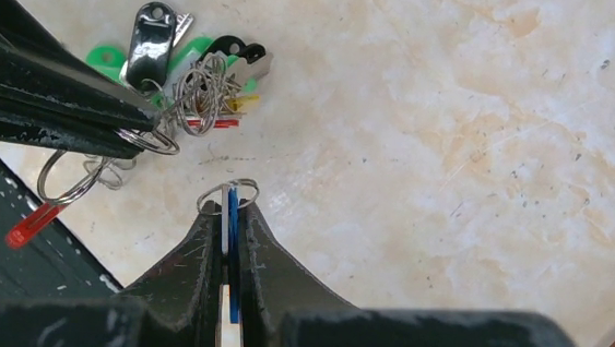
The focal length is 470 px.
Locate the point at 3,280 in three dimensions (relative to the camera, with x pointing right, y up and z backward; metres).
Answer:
(-0.175, -0.063, -0.256)

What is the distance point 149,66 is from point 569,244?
278 millimetres

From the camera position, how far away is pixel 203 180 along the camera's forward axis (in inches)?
10.55

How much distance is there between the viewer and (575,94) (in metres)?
0.299

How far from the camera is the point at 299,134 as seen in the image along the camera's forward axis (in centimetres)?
27.3

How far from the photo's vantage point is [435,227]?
0.300 metres

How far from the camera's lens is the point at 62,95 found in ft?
0.304

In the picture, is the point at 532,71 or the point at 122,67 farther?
the point at 532,71

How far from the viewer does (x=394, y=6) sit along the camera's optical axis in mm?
268

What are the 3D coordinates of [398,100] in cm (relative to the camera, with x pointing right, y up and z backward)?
(5.1, 4.2, -27.9)

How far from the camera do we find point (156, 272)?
87mm

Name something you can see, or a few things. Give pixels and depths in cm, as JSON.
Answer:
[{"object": "blue key", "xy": [232, 238], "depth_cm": 11.0}]

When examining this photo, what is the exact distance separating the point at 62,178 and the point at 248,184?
0.106m

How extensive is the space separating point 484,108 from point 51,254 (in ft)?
0.875

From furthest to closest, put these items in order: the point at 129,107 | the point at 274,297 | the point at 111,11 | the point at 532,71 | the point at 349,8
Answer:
the point at 532,71 > the point at 349,8 > the point at 111,11 > the point at 129,107 > the point at 274,297

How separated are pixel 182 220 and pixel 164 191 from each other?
0.067 feet

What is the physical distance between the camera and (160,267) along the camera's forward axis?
9.0 centimetres

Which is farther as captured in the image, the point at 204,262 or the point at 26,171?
the point at 26,171
